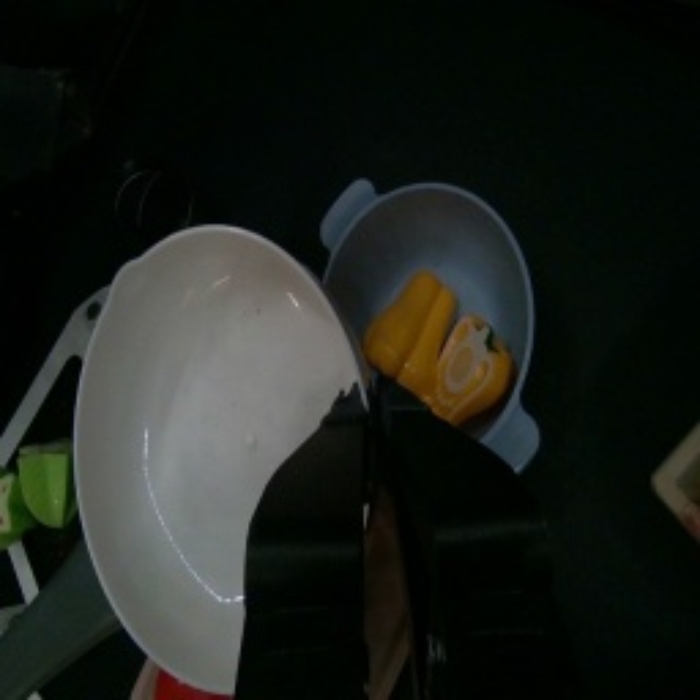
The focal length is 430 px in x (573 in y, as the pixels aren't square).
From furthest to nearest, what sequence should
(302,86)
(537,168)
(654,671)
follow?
(302,86) → (537,168) → (654,671)

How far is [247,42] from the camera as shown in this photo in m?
0.366

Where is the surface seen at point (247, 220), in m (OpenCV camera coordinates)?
(-0.082, -0.075, 0.334)

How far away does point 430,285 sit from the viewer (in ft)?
0.830

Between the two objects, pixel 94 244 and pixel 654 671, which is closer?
pixel 654 671

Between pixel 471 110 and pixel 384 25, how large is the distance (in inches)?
3.53

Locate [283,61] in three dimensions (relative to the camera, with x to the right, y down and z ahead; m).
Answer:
(-0.056, -0.175, 0.347)

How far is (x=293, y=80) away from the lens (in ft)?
1.117

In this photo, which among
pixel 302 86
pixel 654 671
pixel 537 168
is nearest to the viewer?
pixel 654 671

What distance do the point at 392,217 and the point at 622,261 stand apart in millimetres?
130

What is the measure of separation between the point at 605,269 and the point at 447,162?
10.9 centimetres

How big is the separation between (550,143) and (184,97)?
0.307 meters

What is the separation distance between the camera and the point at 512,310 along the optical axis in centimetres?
23.0

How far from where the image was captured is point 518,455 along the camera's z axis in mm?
204

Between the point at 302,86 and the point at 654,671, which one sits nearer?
the point at 654,671

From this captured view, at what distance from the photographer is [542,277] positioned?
0.252m

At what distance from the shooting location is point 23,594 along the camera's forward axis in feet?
1.106

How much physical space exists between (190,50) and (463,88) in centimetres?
25.7

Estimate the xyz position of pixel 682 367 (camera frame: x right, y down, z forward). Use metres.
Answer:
(0.172, 0.008, 0.222)

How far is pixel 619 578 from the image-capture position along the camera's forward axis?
0.216 metres

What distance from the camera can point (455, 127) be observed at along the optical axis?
28.6 cm

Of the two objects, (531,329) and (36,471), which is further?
(36,471)

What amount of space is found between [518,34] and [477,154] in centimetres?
6.7
